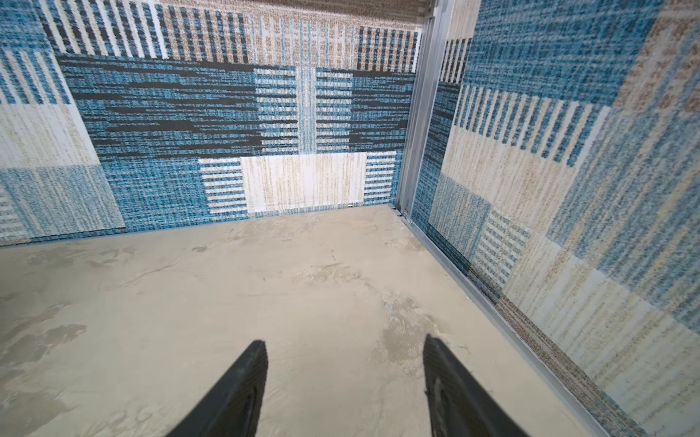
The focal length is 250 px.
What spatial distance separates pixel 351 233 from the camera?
0.460 metres

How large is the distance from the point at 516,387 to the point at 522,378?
1.5 centimetres

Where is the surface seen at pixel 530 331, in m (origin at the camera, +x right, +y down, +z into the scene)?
(0.255, 0.150, 0.339)

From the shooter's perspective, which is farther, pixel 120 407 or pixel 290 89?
pixel 290 89

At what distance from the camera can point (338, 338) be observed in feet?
0.940

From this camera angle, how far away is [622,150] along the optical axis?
0.763 feet

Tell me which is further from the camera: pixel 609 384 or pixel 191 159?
pixel 191 159

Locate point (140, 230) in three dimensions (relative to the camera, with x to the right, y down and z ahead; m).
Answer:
(-0.383, 0.026, 0.458)

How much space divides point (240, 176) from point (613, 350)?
565 mm

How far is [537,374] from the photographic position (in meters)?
0.269

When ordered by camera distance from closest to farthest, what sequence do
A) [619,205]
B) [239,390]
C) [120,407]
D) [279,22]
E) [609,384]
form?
[239,390] < [120,407] < [619,205] < [609,384] < [279,22]

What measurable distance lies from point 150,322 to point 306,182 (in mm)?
328

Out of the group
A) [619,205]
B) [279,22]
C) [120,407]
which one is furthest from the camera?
[279,22]

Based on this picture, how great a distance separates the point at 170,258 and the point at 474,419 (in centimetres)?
43.4

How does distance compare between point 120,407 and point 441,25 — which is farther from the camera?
point 441,25

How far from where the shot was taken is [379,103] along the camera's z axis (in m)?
0.491

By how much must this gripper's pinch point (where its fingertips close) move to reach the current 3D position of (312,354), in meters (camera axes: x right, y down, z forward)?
(-0.036, 0.091, 0.174)

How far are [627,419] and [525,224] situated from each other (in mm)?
205

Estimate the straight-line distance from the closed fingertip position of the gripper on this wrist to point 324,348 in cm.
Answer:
20.2

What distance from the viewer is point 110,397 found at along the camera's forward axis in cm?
22.4

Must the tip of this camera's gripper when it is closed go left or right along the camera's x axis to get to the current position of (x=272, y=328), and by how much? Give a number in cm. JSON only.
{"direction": "left", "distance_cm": 8.6}

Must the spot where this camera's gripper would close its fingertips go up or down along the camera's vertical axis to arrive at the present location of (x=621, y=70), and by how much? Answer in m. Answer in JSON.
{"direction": "up", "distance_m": 0.176}

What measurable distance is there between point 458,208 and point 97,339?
1.730ft

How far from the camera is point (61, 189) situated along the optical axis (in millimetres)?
396

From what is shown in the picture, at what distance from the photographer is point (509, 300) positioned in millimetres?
368

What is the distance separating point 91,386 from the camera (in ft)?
0.755

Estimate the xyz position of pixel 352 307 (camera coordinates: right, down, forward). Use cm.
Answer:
(0.8, 11.3, 32.3)
